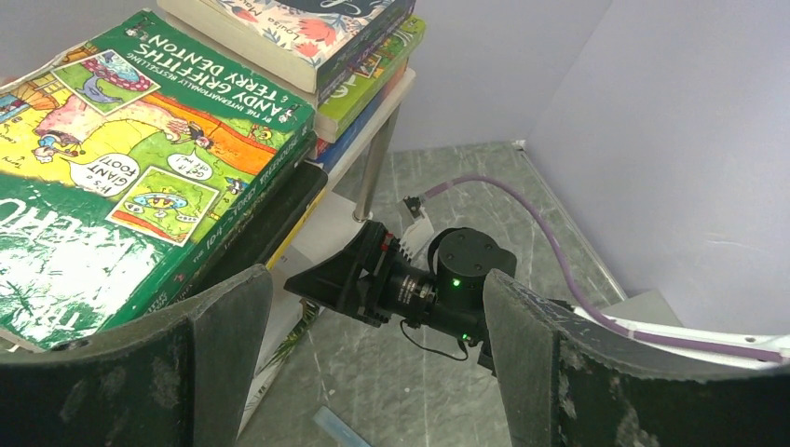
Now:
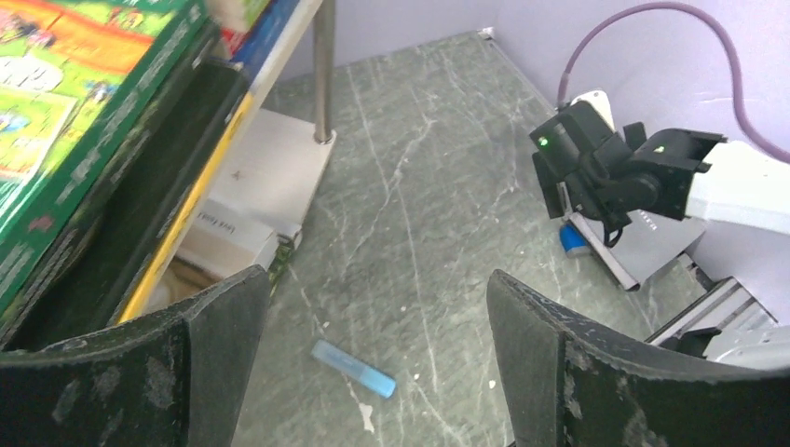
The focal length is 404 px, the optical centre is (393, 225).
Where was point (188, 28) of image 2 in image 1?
[297, 141]
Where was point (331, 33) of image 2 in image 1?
[388, 136]
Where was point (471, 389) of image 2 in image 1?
out of view
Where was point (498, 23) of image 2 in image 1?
[530, 139]
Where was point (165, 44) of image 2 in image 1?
[281, 153]
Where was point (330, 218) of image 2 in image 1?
hidden
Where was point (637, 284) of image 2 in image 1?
hidden
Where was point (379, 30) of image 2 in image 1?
[425, 129]
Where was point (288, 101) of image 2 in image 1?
hidden
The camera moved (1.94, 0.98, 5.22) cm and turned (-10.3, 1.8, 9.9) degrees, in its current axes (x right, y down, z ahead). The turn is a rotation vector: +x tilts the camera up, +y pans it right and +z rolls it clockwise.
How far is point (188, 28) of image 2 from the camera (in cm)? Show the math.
In image 1: (297, 141)
Lens distortion: small
Corrected for the turn = (297, 141) rotated by (10.3, -1.8, -9.9) degrees = (258, 81)
Shift in x = 258 - 188 = 70 px
Pixels from centre = 258 - 393 = -135 px
Depth = (focal length * move right - pixels from centre * move ahead) / shift = (404 * 1.94 - (-135) * 5.22) / 70 = (783.76 - (-704.7)) / 70 = 1488.46 / 70 = 21.3 cm
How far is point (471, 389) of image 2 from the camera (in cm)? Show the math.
In image 1: out of view, so can't triangulate
Estimated depth ~ 54.8 cm
